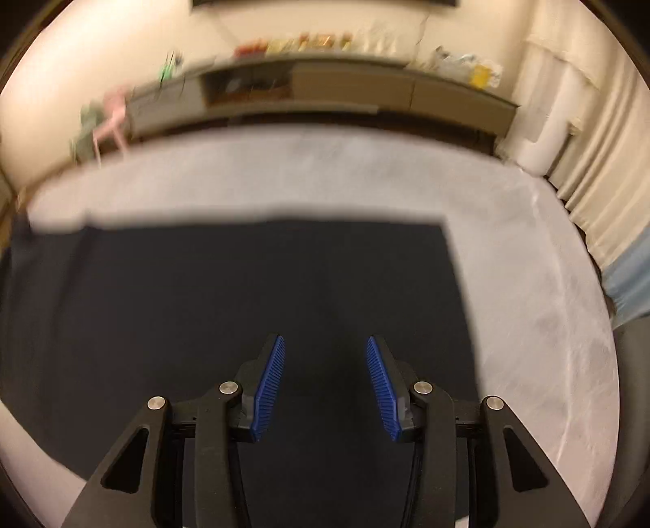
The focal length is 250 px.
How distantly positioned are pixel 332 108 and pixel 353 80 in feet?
0.714

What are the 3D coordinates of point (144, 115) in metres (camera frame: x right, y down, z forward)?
(-1.267, -1.125, 1.160)

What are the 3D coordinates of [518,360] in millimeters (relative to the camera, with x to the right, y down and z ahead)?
(199, 87, 186)

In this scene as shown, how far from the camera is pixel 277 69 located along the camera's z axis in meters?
1.142

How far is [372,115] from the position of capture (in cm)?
126.4

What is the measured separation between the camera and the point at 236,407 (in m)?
0.068

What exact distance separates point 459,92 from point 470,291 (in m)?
1.379

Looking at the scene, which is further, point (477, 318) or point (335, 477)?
point (477, 318)

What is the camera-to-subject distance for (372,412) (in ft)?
0.551

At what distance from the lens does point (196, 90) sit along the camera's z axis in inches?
41.63

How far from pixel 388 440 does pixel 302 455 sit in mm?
66

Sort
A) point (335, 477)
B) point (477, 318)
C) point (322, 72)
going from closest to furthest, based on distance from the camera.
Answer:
point (335, 477)
point (477, 318)
point (322, 72)

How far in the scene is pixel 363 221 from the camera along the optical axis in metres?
0.262

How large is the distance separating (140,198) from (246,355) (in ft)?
0.952

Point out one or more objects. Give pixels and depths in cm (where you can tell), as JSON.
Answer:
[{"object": "grey rug", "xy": [528, 260], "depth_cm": 24.7}, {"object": "black garment", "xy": [243, 292]}]

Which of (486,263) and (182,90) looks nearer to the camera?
(486,263)

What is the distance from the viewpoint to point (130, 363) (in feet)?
0.568

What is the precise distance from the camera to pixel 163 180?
302 mm
